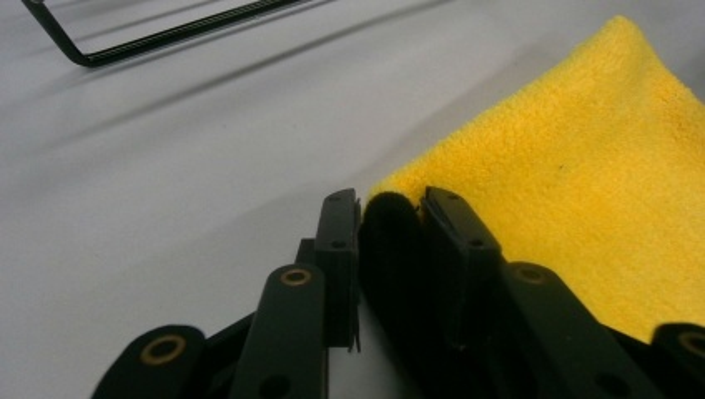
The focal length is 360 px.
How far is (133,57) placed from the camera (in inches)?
5.11

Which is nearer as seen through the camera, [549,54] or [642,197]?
[642,197]

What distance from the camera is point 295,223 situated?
115 mm

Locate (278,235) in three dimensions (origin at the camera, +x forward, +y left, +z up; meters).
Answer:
(0.112, 0.023, -0.011)

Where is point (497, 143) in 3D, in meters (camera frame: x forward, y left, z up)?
(0.100, -0.040, 0.016)

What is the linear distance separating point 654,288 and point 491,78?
0.10 meters

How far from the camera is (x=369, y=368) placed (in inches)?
3.99

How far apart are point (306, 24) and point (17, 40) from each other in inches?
4.01

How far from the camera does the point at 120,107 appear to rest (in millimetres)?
121

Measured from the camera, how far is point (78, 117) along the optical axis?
0.384ft

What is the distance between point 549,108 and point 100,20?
15.9 cm

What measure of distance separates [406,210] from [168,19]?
0.402ft

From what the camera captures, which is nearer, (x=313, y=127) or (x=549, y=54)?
(x=313, y=127)

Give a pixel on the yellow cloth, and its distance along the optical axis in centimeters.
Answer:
(582, 182), 10.5 centimeters

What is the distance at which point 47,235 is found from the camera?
3.99 inches

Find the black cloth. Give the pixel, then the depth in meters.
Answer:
[391, 250], 0.088 meters

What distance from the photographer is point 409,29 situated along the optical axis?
0.522 ft

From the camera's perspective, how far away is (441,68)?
15.2cm

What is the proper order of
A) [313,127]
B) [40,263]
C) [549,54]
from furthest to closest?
[549,54] > [313,127] > [40,263]
